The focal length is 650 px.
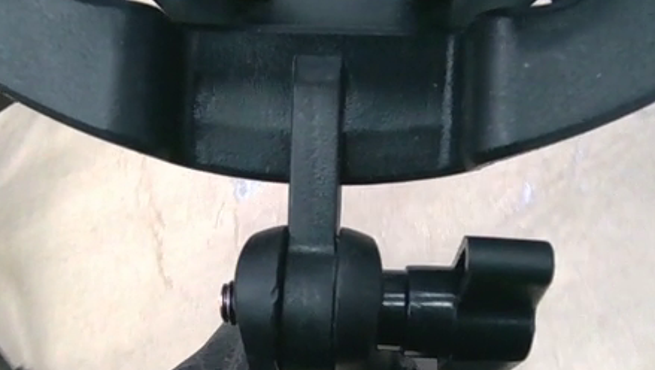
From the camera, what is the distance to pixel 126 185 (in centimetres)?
33.9

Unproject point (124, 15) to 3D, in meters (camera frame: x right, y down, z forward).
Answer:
(-0.024, -0.020, 0.079)

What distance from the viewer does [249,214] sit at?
0.316 m

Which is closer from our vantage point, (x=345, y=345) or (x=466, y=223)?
(x=345, y=345)

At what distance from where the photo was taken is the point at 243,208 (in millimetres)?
318

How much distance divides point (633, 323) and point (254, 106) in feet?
0.736

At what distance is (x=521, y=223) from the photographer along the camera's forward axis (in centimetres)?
28.5

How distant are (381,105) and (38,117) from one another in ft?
1.085

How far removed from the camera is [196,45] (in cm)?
9.0

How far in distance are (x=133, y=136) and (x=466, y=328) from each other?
51 millimetres

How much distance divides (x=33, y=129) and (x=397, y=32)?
1.079ft

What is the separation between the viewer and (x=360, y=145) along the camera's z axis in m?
0.091

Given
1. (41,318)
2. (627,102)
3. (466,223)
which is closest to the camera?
(627,102)

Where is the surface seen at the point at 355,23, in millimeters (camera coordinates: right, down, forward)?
(4, -23, 93)

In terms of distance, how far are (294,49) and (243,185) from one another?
0.238 metres

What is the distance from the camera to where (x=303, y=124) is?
0.277 feet

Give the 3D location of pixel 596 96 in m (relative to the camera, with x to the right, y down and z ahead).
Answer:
(0.032, -0.010, 0.077)

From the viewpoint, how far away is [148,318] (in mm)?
305

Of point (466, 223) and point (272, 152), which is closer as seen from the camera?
point (272, 152)

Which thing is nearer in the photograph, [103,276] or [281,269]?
[281,269]

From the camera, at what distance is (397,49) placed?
0.293 ft

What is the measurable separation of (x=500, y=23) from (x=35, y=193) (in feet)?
1.073

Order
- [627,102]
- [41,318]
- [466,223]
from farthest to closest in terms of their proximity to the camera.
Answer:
[41,318]
[466,223]
[627,102]
